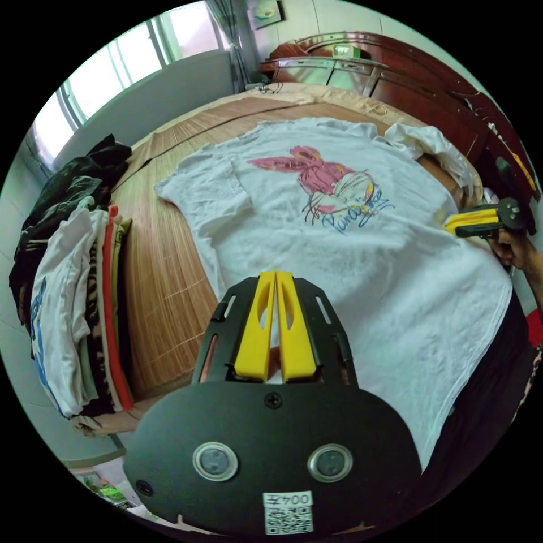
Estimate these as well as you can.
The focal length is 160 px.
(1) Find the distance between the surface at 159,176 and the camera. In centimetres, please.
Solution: 39.6 cm.
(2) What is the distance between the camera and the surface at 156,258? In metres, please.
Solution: 0.264 m.
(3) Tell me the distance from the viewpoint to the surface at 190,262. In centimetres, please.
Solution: 25.0 cm.
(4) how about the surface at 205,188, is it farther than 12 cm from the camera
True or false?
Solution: True.
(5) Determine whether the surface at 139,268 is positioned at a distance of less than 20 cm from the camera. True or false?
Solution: False.
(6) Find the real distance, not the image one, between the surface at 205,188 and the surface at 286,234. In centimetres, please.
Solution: 23.3 cm.
